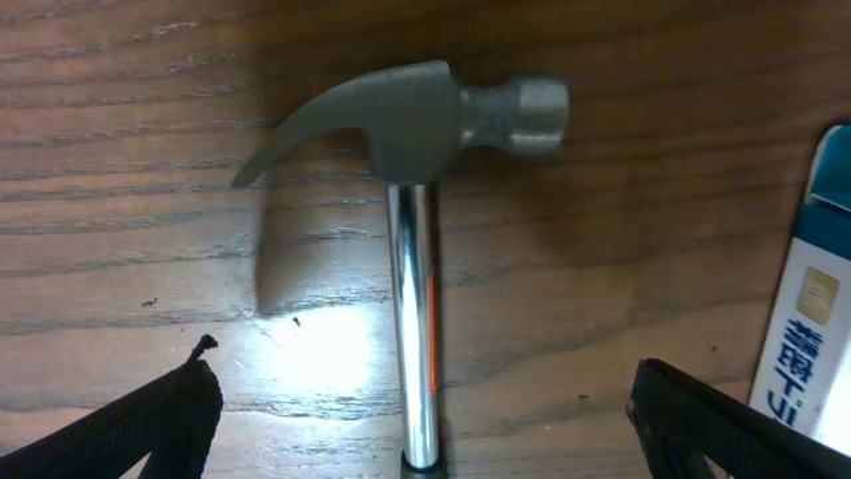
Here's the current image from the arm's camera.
How far ahead of the fingertips is the box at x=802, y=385, measured along the gripper's pointing direction (centimeters)? Tell me briefly. -> Approx. 0.8 centimetres.
Would the gripper have to move left or right to meet the box? Tell me briefly. -> right
